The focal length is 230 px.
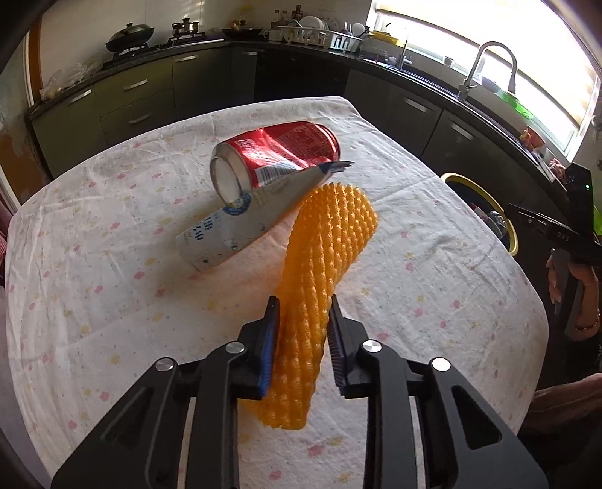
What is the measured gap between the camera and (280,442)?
10.0 cm

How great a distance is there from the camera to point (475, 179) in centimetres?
61.2

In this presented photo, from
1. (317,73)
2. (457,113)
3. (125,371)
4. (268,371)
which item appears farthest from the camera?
(317,73)

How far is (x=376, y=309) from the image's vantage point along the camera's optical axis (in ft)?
0.527

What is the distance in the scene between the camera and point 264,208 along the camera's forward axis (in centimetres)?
13.5

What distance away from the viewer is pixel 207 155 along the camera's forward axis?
245 mm

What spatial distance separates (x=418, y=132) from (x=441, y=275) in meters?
0.729

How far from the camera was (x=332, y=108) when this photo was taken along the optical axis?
0.365 m

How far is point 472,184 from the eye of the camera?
1.406 feet

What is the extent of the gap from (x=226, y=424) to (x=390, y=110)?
3.088ft

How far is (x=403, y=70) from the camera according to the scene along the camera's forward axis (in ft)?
2.827

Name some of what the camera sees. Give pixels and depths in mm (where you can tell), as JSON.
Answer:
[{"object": "orange bumpy foam net sleeve", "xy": [319, 271]}, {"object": "curved steel tap", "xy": [468, 79]}, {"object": "white flower-print tablecloth", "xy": [113, 301], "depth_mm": 130}, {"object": "crushed red metal can", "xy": [278, 158], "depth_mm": 165}]

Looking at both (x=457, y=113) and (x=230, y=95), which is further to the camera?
(x=230, y=95)

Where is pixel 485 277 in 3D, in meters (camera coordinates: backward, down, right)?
(-0.197, 0.033, 0.210)

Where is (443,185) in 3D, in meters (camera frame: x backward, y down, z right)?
(-0.291, -0.095, 0.219)

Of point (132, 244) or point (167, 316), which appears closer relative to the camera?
point (167, 316)

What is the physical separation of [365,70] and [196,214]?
874 mm

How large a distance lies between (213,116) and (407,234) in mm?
284
